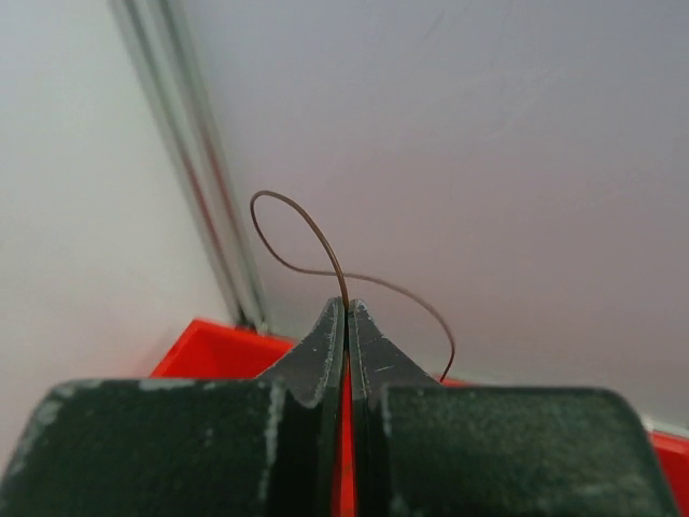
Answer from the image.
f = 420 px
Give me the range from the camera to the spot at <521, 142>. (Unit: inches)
Roughly 11.1in.
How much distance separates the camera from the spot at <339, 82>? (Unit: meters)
It's about 0.297m away.
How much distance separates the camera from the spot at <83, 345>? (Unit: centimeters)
About 28.8cm from the camera.
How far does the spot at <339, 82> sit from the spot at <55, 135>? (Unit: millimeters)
It comes to 183mm.
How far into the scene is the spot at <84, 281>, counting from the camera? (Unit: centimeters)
Maybe 28.1cm.
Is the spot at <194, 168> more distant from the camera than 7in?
Yes
